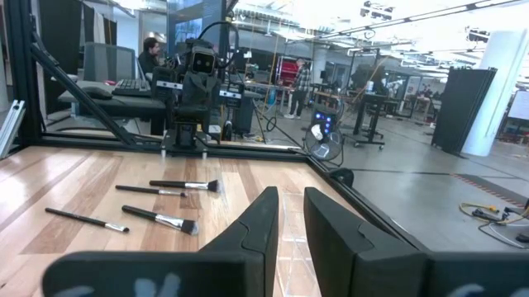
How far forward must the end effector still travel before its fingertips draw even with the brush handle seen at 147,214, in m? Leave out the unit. 0.268
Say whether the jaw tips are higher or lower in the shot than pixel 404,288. Higher.
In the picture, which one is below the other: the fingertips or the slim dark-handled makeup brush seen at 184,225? The slim dark-handled makeup brush seen at 184,225.
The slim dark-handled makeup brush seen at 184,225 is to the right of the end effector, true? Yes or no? No.
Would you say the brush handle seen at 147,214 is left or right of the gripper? left
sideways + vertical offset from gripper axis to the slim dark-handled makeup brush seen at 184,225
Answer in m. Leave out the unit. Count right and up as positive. [-0.135, -0.200]
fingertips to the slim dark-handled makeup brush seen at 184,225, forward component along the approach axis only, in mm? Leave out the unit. 251
